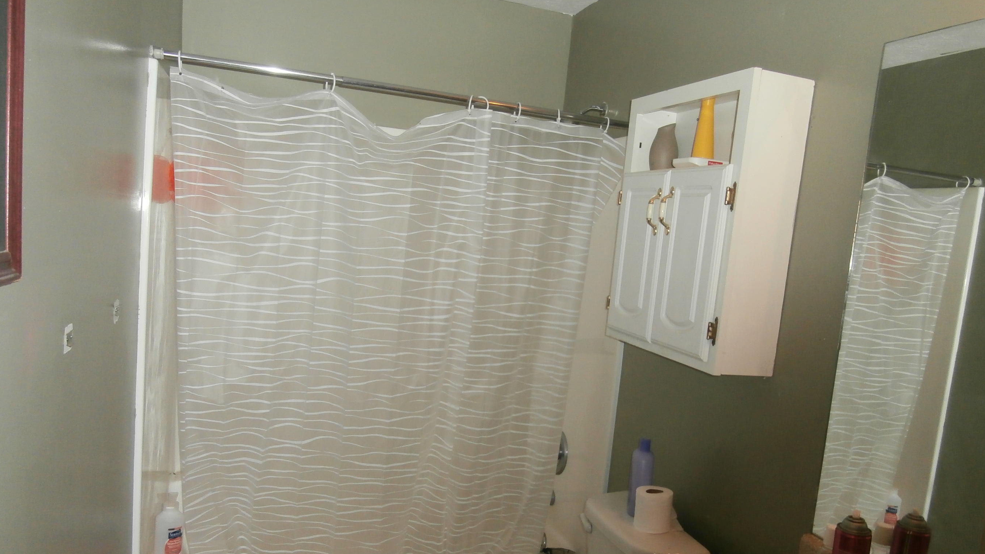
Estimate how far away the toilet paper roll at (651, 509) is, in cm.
214.7
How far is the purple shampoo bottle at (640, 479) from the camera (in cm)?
225.2
